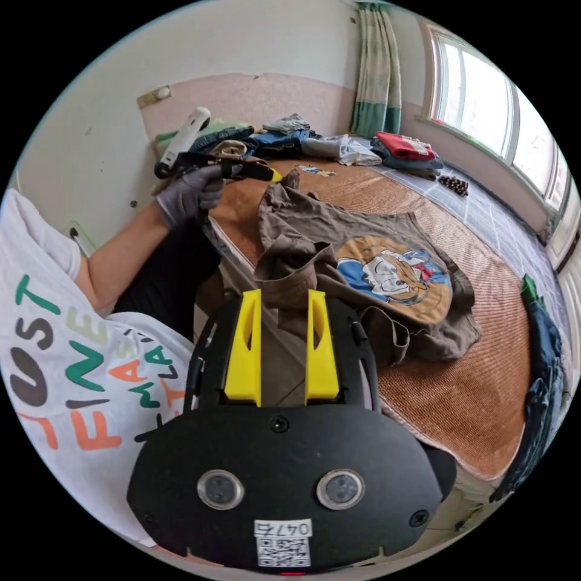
Looking at this photo, what's the depth of the spot at x=143, y=272?
A) 40.1cm
B) 66.2cm
C) 109.1cm
Answer:
A)
What's the distance to the spot at x=238, y=239 from the camera position?
A) 9.1cm
B) 43.0cm
C) 4.2cm
D) 19.8cm
Answer:
B)
How do the spot at x=385, y=215 and the spot at x=428, y=197 compare, which is closer to the camera?
A) the spot at x=428, y=197
B) the spot at x=385, y=215
Answer:
B)
Is the spot at x=239, y=184 nearer than 100cm to the camera or not?
A) No
B) Yes
Answer:
B)
